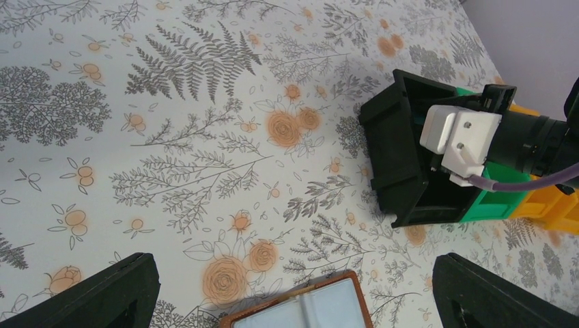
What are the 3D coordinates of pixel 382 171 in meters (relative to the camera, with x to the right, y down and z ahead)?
(0.114, 0.011, 0.369)

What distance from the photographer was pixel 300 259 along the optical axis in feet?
0.983

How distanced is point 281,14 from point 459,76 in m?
0.401

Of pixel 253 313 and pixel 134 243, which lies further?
pixel 253 313

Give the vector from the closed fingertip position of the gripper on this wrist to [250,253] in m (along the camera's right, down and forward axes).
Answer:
(-0.039, 0.050, 0.182)

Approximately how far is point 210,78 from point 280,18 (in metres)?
0.151

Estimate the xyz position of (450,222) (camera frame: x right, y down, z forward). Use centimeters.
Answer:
(20.7, 7.7, 38.2)

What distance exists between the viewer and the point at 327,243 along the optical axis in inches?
12.60

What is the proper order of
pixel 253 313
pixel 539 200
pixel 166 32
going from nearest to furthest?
pixel 253 313
pixel 166 32
pixel 539 200

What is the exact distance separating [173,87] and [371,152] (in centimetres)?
25.1

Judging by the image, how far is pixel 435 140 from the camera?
275 millimetres

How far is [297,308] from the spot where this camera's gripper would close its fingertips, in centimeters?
21.0

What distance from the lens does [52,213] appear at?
0.711 feet

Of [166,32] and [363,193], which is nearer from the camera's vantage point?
[166,32]

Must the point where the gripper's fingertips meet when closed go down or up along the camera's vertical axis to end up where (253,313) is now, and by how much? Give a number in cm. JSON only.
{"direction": "down", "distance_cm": 9.7}

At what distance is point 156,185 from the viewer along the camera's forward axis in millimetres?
257

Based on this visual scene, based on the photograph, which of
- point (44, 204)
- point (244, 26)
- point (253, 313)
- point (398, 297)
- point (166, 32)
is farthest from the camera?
point (244, 26)

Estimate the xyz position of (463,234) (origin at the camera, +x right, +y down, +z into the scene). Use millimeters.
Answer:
(257, 106, 436)

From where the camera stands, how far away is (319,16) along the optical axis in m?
0.441

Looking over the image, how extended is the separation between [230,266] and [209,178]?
84 mm

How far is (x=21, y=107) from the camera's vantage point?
0.752 ft

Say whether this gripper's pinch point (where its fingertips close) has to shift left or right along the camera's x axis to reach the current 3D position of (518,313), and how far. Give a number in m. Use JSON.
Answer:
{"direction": "right", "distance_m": 0.045}

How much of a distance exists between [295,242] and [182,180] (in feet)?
0.417

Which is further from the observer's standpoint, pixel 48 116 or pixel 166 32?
pixel 166 32

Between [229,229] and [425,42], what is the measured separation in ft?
1.729

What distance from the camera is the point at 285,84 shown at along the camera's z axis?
14.39 inches

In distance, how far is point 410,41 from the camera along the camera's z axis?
1.781 ft
